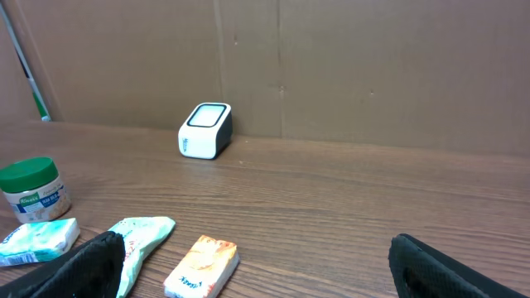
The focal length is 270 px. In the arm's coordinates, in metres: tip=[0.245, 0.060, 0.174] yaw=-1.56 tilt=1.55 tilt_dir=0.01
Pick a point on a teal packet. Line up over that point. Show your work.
Teal packet: at (39, 241)
Spot straight below the gripper: below the picture
Gap right in the picture ≈ -0.285 m
Gap up in the picture ≈ 0.174 m
Picture right, in the arm's axes = (cos(yaw), sin(yaw)) = (cos(-1.56), sin(-1.56)) = (0.011, -1.000)
Picture up, in the arm's axes = (-sin(yaw), cos(yaw)) = (1.000, 0.011)
Move = gap right * picture right + gap up * picture up = -0.285 * (0.011, -1.000) + 0.174 * (1.000, 0.011) = (0.171, 0.287) m
Goal = tip + move = (0.245, 0.060) + (0.171, 0.287) = (0.416, 0.347) m
Length of the move = sqrt(0.171^2 + 0.287^2) = 0.334 m
Lined up before the move (within 0.02 m)? 0.334 >= 0.02, so no
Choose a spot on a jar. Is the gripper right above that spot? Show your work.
Jar: at (31, 185)
Spot straight below the gripper: below the picture
Gap right in the picture ≈ -0.329 m
Gap up in the picture ≈ 0.239 m
Picture right, in the arm's axes = (cos(yaw), sin(yaw)) = (cos(-1.56), sin(-1.56)) = (0.011, -1.000)
Picture up, in the arm's axes = (-sin(yaw), cos(yaw)) = (1.000, 0.011)
Move = gap right * picture right + gap up * picture up = -0.329 * (0.011, -1.000) + 0.239 * (1.000, 0.011) = (0.235, 0.332) m
Goal = tip + move = (0.245, 0.060) + (0.235, 0.332) = (0.480, 0.392) m
Length of the move = sqrt(0.235^2 + 0.332^2) = 0.407 m
Lined up (within 0.02 m)? 0.407 >= 0.02, so no
